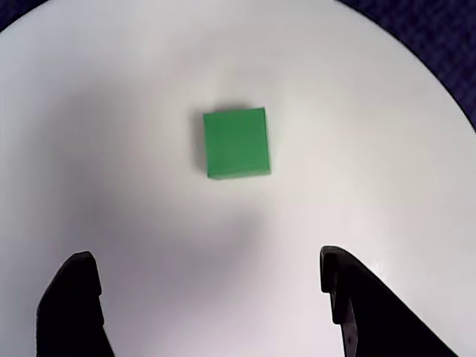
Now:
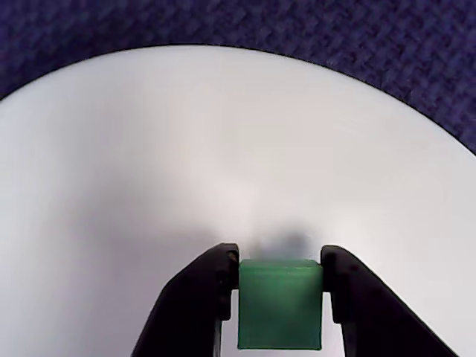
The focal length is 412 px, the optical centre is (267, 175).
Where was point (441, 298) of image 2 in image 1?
[403, 223]
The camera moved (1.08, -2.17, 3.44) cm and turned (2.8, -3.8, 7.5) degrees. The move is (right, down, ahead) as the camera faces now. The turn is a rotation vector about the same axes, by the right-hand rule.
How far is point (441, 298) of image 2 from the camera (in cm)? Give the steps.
Match in image 1: (403, 223)
Lens distortion: too large to triangulate
Depth ~ 11.8 cm
